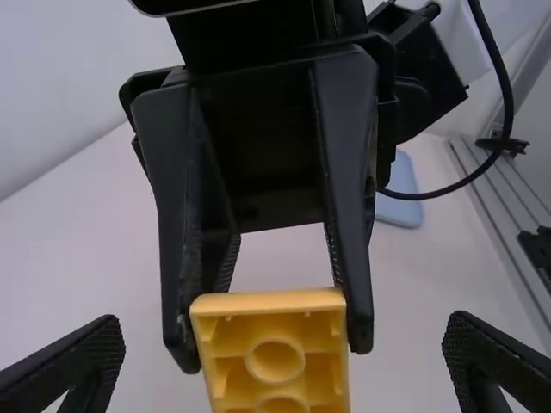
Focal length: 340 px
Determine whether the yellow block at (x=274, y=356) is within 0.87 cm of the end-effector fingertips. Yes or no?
No
